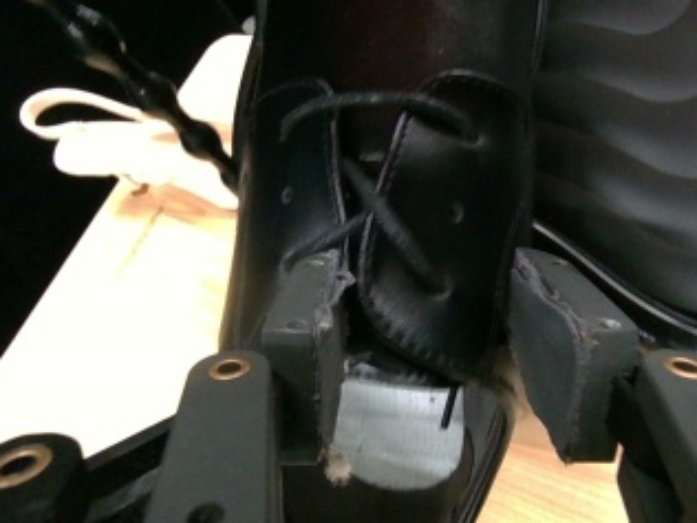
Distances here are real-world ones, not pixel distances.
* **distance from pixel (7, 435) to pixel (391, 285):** 43.0 centimeters
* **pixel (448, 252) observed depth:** 10.0 centimeters
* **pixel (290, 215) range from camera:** 11.2 centimeters
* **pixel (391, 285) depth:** 9.5 centimeters
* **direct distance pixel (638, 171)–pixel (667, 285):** 4.2 centimeters
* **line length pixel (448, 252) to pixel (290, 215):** 3.8 centimeters
